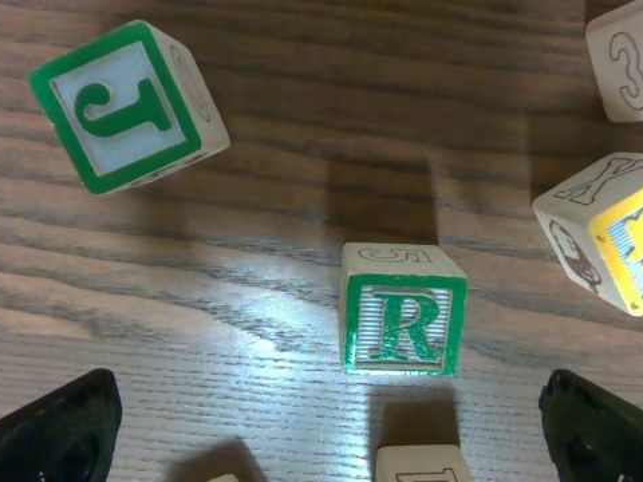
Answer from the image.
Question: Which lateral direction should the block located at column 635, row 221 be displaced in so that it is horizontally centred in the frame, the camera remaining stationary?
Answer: left

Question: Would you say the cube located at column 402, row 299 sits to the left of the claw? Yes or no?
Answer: no

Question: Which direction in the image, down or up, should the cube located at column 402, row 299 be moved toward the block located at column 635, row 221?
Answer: up

